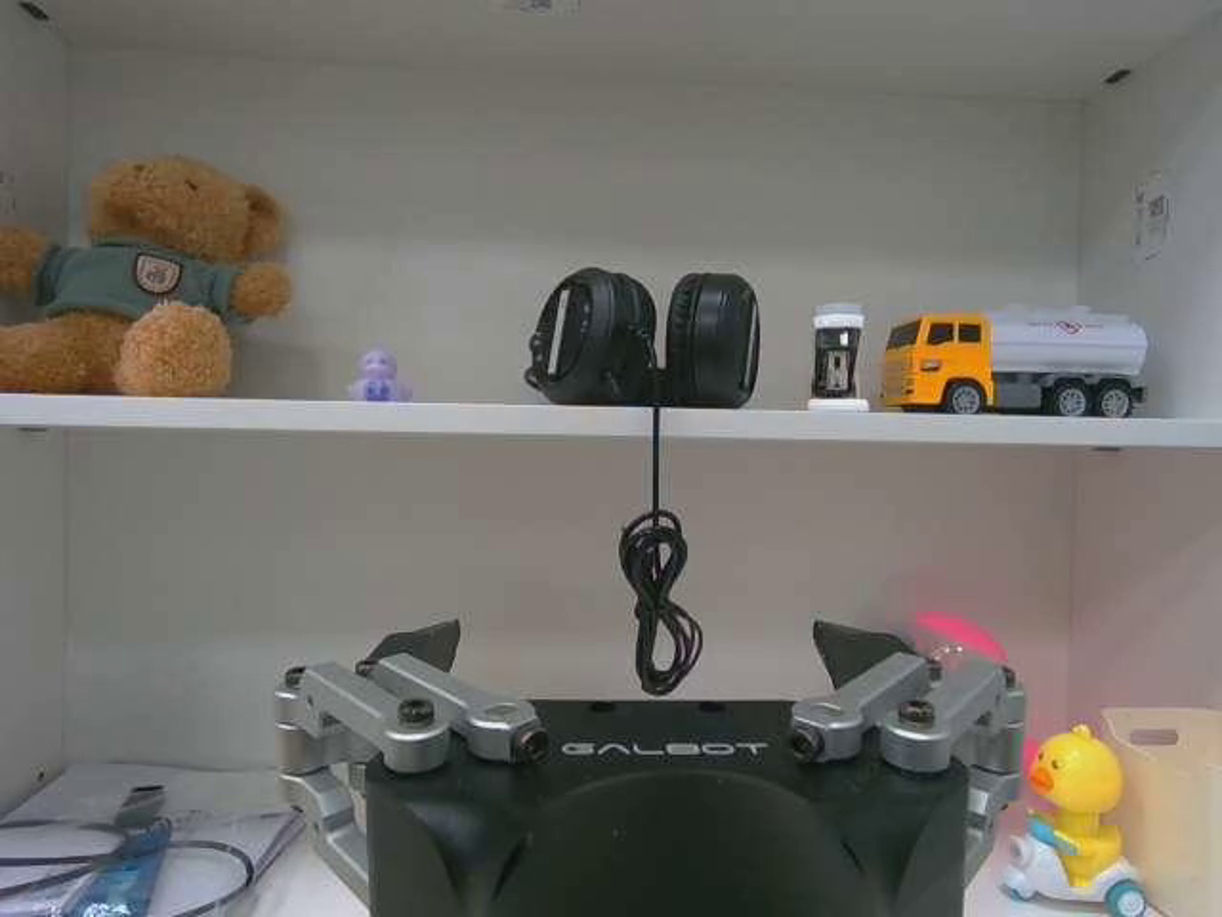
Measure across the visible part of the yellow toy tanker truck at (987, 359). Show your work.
Physical size ≈ 19.9 cm
Opposite edges: (885, 357), (1143, 364)
Size in pixels = √((1143 − 885)² + (364 − 357)²) = 258 px
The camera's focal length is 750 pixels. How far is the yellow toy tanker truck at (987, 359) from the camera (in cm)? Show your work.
Depth = focal length × physical size ÷ size in pixels = 750 × 19.9 ÷ 258 = 57.8 cm
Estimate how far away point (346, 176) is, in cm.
68.5
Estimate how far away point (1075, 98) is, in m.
0.721
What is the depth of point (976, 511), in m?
0.731
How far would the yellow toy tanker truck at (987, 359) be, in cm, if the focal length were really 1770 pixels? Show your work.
Depth = focal length × physical size ÷ size in pixels = 1770 × 19.9 ÷ 258 = 136.5 cm
